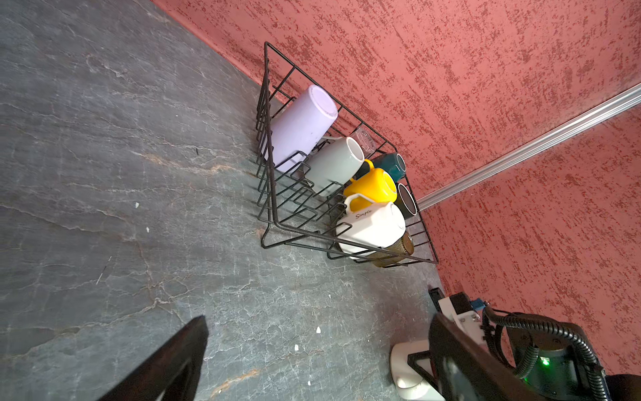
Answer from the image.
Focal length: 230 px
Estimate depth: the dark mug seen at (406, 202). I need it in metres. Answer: about 0.515 metres
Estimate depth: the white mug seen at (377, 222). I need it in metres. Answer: about 0.388 metres
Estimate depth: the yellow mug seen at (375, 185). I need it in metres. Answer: about 0.469 metres
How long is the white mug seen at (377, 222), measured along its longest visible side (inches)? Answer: about 4.1 inches
